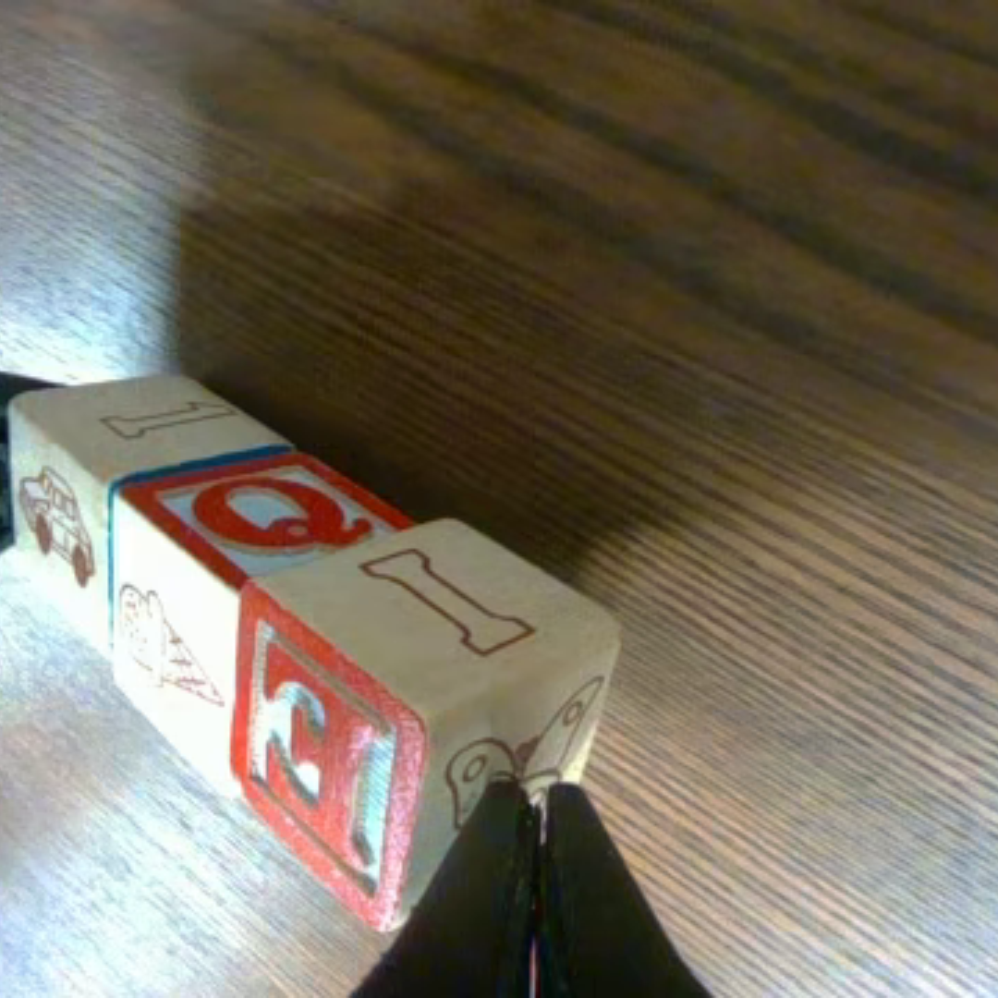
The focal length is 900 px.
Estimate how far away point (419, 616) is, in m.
0.096
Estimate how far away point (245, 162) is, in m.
0.134
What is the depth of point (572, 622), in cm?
10.0
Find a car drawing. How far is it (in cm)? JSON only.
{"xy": [45, 497], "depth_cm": 12.5}
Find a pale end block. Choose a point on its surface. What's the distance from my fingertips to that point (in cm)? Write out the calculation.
Where the fingertips would meet: pixel (525, 826), depth ≈ 9.5 cm
Pale end block: pixel (106, 431), depth ≈ 12.7 cm
Forward = object depth − fingertip depth = 12.7 − 9.5 = 3.2 cm
Right of the fingertips ≈ -5.9 cm
Down from the fingertips ≈ -4.4 cm
Straight-line distance = √(forward² + right² + down²) = √(3.2² + (-5.9)² + (-4.4)²) = 8.0 cm
